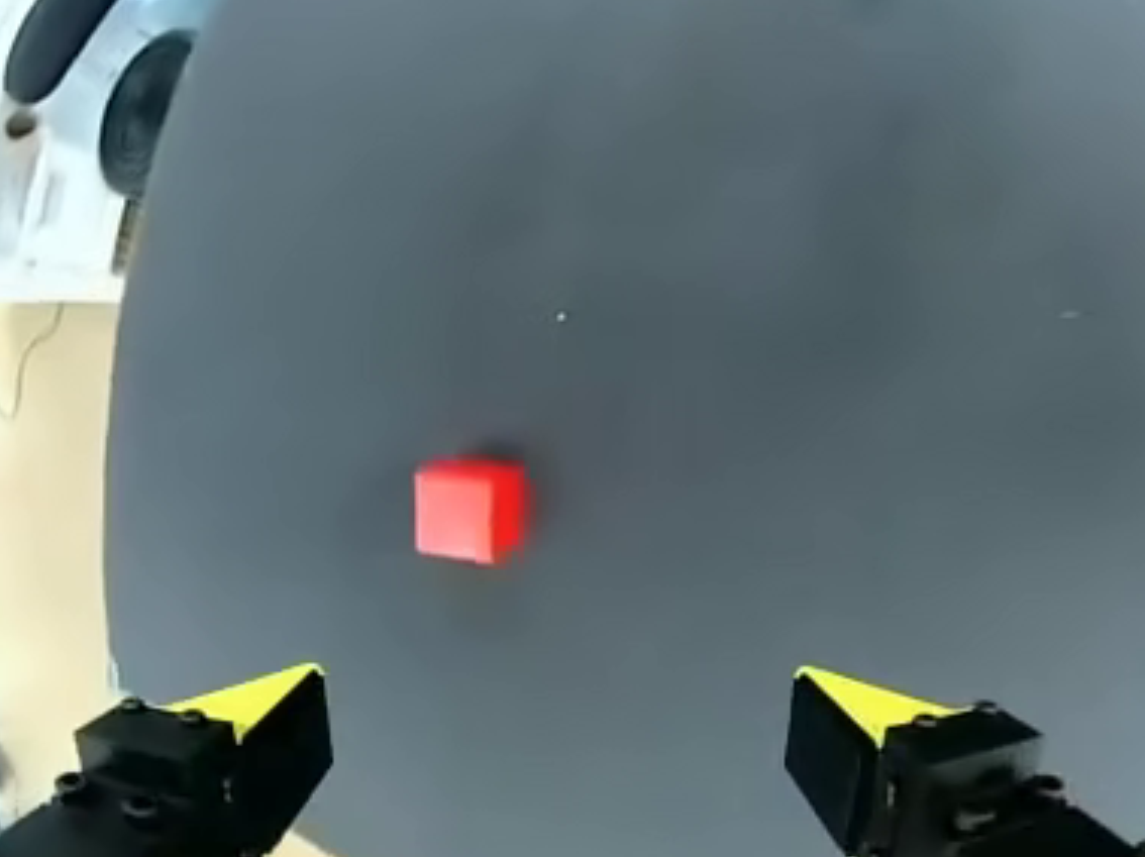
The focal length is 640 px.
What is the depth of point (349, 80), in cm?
24.6
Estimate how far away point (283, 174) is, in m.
0.26
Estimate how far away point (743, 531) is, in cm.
21.6
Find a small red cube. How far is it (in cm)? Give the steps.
Position in the image: (474, 504)
Endpoints: (416, 511), (525, 511)
Size in pixels = 525 − 416 = 109 px
Actual size ≈ 3.9 cm
Distance from the camera = focal length × actual size ÷ size in pixels = 640 × 3.9 ÷ 109 = 22.9 cm
